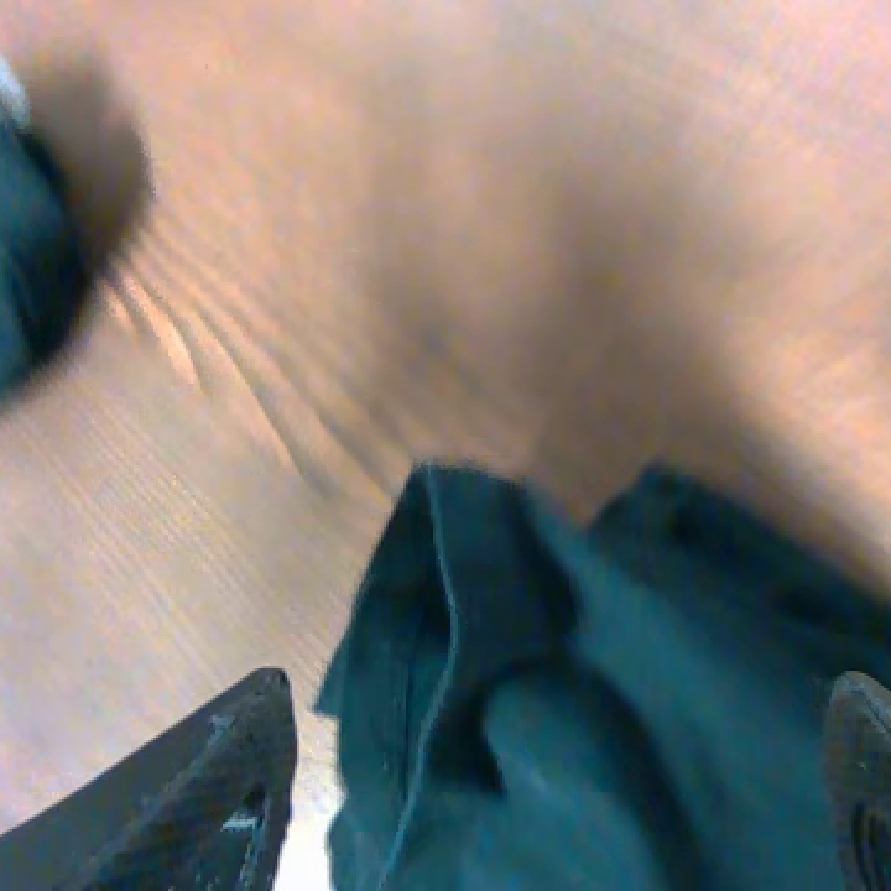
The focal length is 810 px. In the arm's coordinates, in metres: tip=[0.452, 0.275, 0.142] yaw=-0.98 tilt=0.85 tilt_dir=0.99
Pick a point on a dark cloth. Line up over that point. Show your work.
Dark cloth: at (575, 694)
Spot straight below the gripper: (738, 733)
Gap right in the image ≈ -0.035 m
Gap up in the image ≈ 0.008 m
Image right, in the arm's axes = (cos(yaw), sin(yaw)) = (cos(-0.98), sin(-0.98)) = (0.557, -0.830)
Image up, in the arm's axes = (-sin(yaw), cos(yaw)) = (0.830, 0.557)
Move = gap right · image right + gap up · image up = -0.035 · (0.557, -0.830) + 0.008 · (0.830, 0.557) = (-0.013, 0.034) m
New position = tip + move = (0.452, 0.275) + (-0.013, 0.034) = (0.439, 0.309) m
Length of the move = √((-0.013)² + 0.034²) = 0.036 m
Lined up before the move (within 0.02 m)? 0.036 ≥ 0.02, so no
